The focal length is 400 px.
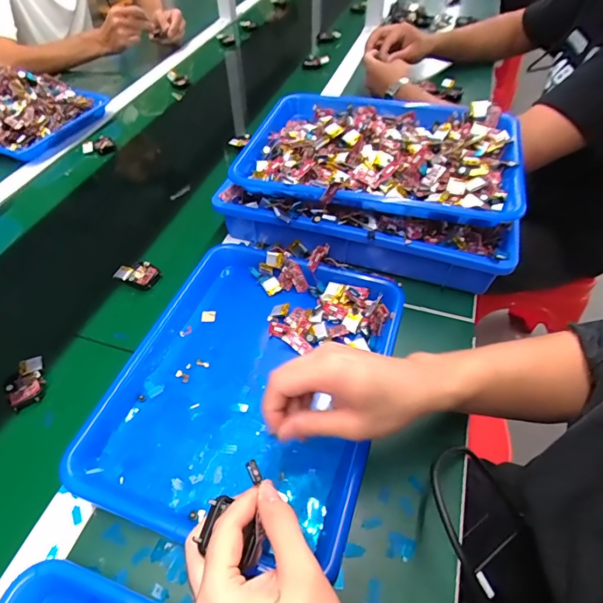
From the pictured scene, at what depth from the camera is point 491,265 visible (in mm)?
449

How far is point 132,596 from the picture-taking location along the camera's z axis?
26.6 cm

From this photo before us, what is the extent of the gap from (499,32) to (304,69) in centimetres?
41.2

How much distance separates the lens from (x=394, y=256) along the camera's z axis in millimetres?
493

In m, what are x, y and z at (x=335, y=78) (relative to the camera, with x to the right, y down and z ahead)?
(0.092, -0.617, 1.170)

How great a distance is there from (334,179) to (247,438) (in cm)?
31.4

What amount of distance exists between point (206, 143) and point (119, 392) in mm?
1199

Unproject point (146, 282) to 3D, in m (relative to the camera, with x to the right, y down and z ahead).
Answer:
(-0.201, -0.023, 0.506)

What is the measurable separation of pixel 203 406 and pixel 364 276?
238 millimetres

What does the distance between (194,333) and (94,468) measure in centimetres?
17.2

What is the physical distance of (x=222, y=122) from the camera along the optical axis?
135.5cm

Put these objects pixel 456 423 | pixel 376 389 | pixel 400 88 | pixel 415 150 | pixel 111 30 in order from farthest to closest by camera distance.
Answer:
pixel 111 30 → pixel 400 88 → pixel 415 150 → pixel 456 423 → pixel 376 389

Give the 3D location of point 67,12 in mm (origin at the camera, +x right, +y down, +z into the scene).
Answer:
(-620, -762, 1070)

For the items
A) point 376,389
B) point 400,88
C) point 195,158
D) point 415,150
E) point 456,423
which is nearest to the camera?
point 376,389

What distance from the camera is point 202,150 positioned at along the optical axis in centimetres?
140.9

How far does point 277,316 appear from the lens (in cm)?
45.7

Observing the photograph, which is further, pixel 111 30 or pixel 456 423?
pixel 111 30

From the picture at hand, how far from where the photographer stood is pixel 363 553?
315mm

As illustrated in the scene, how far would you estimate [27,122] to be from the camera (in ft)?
2.341

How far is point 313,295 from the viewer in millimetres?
492

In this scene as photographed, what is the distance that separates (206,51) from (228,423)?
111.6 centimetres

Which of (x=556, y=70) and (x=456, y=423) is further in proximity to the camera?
(x=556, y=70)
